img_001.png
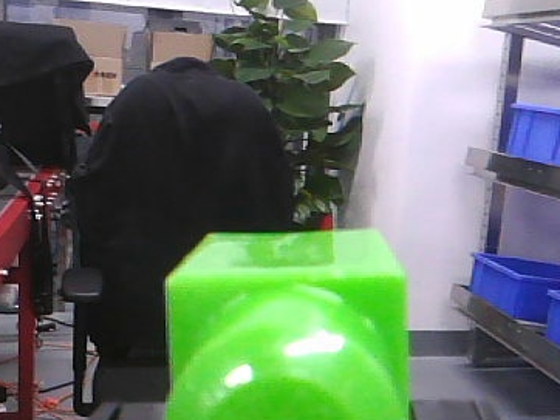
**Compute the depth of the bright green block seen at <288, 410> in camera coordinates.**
82 millimetres.

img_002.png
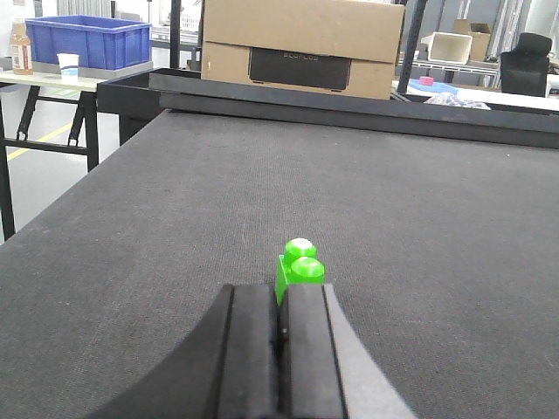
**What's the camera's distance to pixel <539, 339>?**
367 millimetres.

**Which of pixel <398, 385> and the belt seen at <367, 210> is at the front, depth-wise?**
Pixel <398, 385>.

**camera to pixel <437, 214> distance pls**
608 millimetres.

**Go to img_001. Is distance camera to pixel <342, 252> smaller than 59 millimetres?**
No.

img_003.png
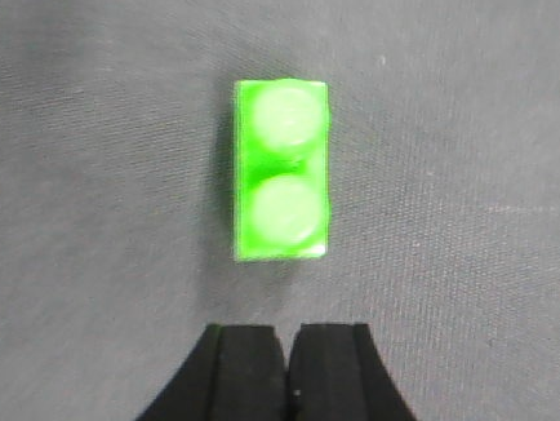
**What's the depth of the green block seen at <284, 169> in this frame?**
222 millimetres.

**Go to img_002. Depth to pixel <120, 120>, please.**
1414 millimetres.

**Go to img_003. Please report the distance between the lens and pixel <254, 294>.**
264 millimetres.

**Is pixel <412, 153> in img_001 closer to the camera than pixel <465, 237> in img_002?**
No.

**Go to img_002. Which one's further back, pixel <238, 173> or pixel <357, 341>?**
Pixel <238, 173>.

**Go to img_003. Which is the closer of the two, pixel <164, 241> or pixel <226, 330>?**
Pixel <226, 330>.

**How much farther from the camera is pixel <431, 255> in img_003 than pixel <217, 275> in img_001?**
175 millimetres.

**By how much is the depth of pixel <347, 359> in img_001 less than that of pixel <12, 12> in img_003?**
166 millimetres.

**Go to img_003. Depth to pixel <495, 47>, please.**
275 millimetres.

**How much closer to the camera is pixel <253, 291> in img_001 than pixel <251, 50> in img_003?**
167 millimetres.

